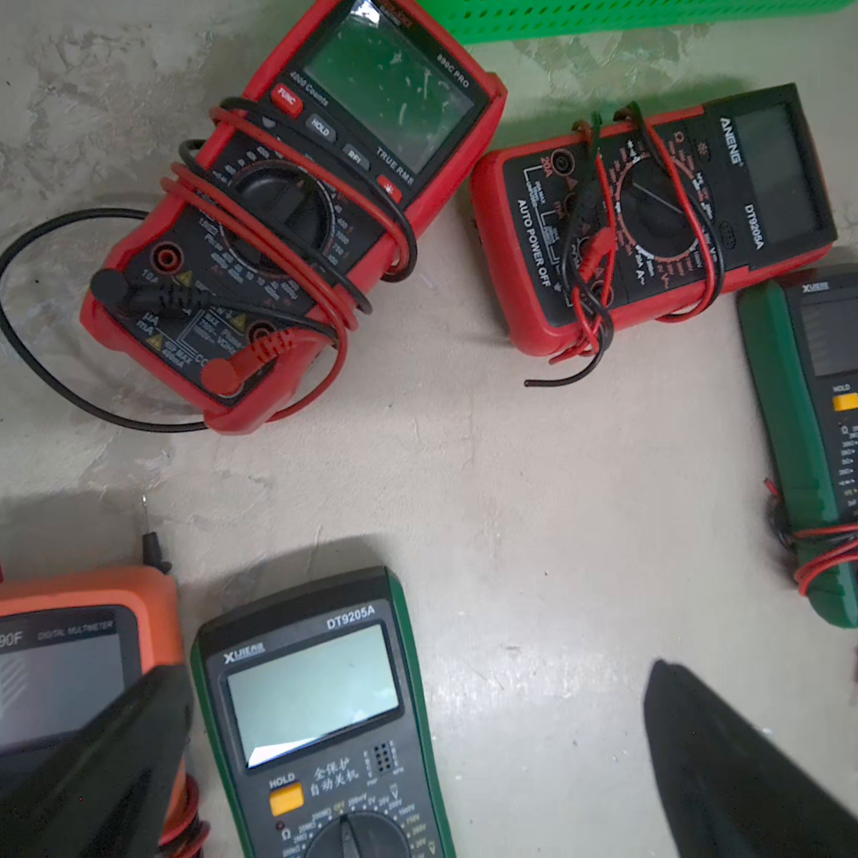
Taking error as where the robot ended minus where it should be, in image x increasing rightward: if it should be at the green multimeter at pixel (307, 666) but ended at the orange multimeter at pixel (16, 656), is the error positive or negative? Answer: negative
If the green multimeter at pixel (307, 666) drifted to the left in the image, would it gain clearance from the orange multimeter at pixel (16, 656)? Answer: no
